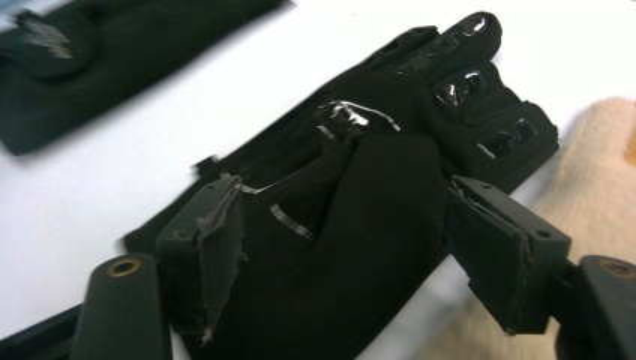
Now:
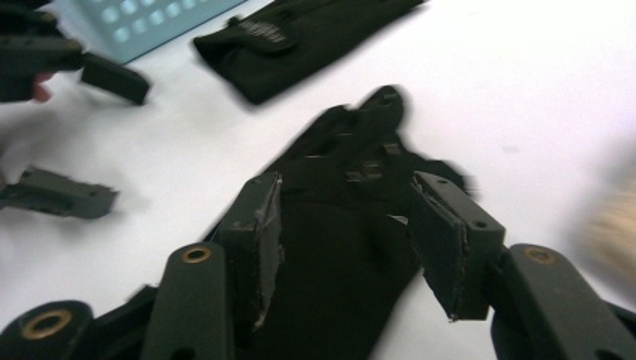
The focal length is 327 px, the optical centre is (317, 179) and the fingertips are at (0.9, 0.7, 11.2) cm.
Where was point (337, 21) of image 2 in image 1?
[166, 25]
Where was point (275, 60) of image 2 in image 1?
[59, 87]
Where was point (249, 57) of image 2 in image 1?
[23, 82]
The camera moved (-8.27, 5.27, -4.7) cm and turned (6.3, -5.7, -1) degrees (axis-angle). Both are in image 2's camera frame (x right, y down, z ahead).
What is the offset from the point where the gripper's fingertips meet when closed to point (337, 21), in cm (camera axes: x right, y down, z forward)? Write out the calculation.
In image 1: (166, 25)
Lens distortion: small
With the camera's turn undone = (166, 25) rotated by (-6.3, 5.7, 1) degrees = (212, 70)
Shift in x = 212 - 337 = -125 px
Pixels from centre = 212 - 317 = -105 px
Depth = (focal length * move right - pixels from centre * move ahead) / shift = (327 * (-8.27) - (-105) * (-4.7)) / (-125) = (-2704.29 - 493.5) / (-125) = -3197.79 / (-125) = 25.6 cm
Right of the camera = (x - centre x) * depth / focal length = (337 - 317) * 25.6 / 327 = 1.6 cm
Down from the camera = (y - centre y) * depth / focal length = (21 - 179) * 25.6 / 327 = -12.4 cm
From the fingertips = (right, down, depth) - fingertips = (1.6, -12.4, 25.6) - (0.9, 0.7, 11.2) = (0.7, -13.1, 14.4) cm
Would the fingertips close on that exact spot? no
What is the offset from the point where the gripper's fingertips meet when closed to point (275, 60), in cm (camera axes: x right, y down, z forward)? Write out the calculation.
In image 1: (59, 87)
Lens distortion: small
With the camera's turn undone = (59, 87) rotated by (-6.3, 5.7, 1) degrees = (114, 126)
Shift in x = 114 - 275 = -161 px
Pixels from centre = 114 - 317 = -203 px
Depth = (focal length * move right - pixels from centre * move ahead) / shift = (327 * (-8.27) - (-203) * (-4.7)) / (-161) = (-2704.29 - 954.1) / (-161) = -3658.39 / (-161) = 22.7 cm
Right of the camera = (x - centre x) * depth / focal length = (275 - 317) * 22.7 / 327 = -2.9 cm
Down from the camera = (y - centre y) * depth / focal length = (60 - 179) * 22.7 / 327 = -8.3 cm
From the fingertips = (right, down, depth) - fingertips = (-2.9, -8.3, 22.7) - (0.9, 0.7, 11.2) = (-3.8, -9.0, 11.5) cm
Would the fingertips close on that exact spot? no
